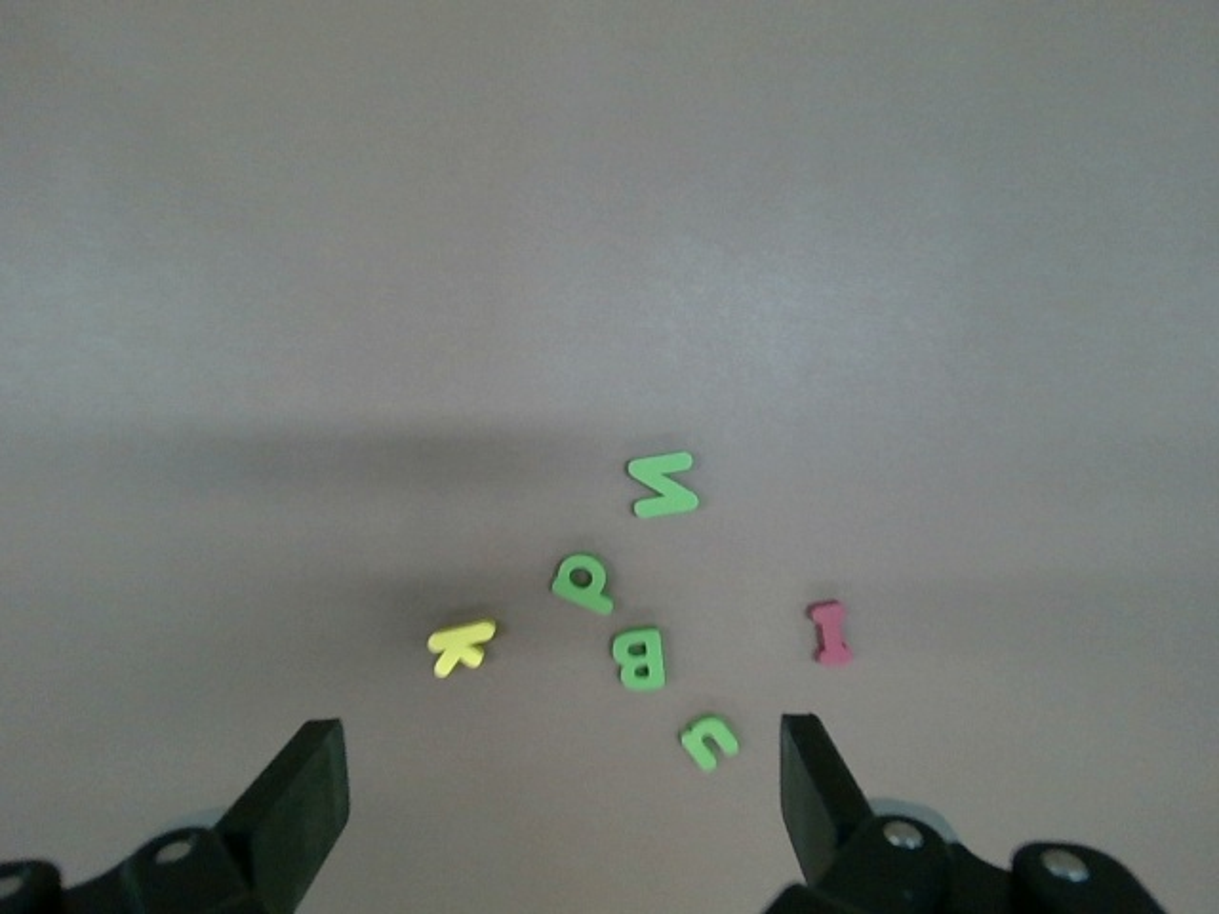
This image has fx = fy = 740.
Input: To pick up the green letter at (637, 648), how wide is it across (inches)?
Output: 0.9 inches
